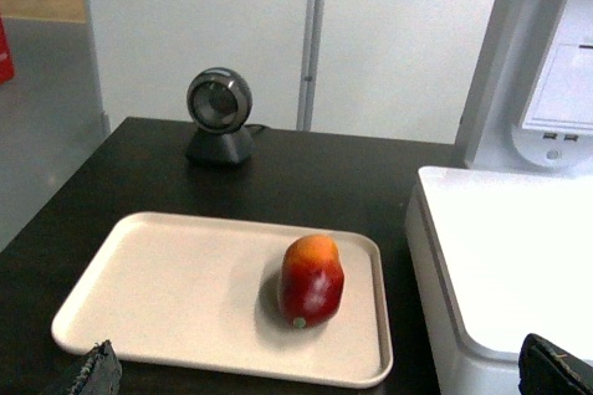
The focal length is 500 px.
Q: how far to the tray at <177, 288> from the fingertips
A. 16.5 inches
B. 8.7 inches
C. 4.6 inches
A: A.
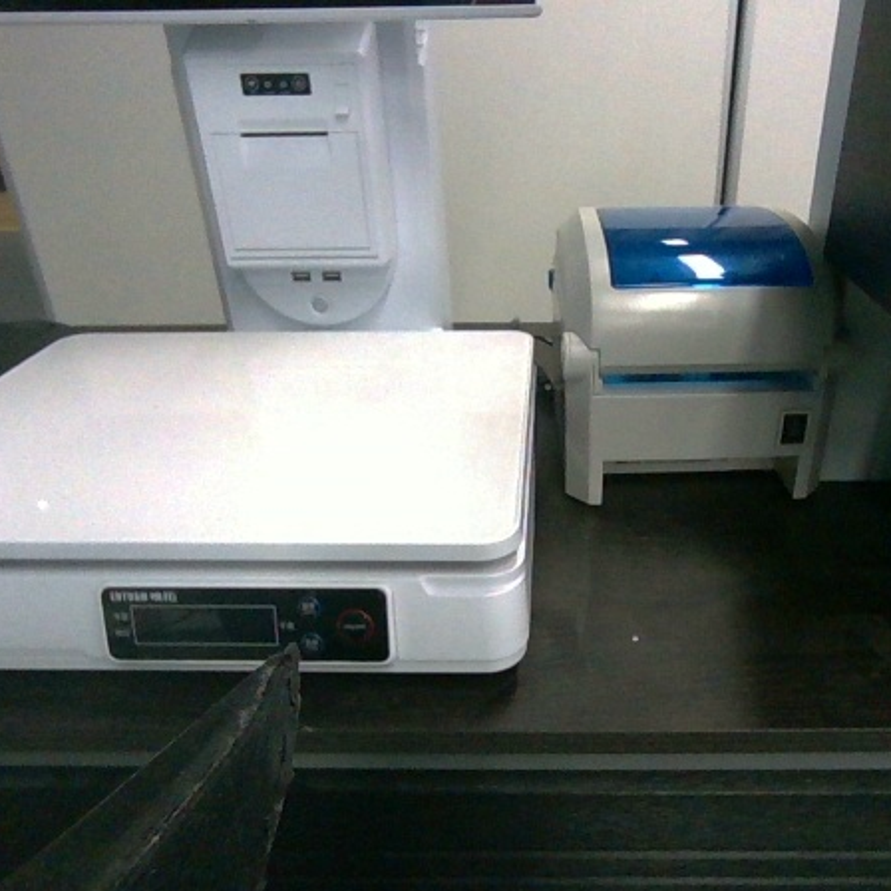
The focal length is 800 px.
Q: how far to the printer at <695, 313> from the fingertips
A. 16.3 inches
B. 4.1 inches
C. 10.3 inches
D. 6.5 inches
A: A.
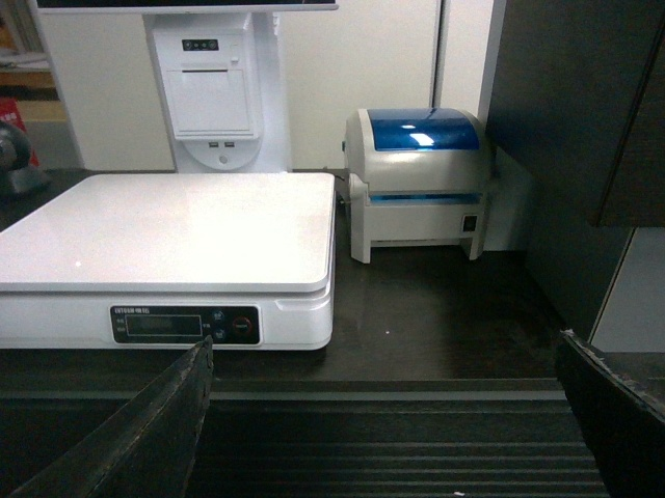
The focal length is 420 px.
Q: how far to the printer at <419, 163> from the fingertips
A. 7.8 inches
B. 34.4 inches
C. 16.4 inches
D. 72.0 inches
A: C.
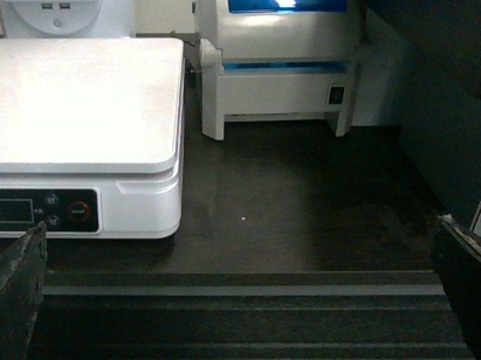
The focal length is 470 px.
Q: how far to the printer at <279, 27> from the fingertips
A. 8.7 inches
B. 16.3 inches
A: B.
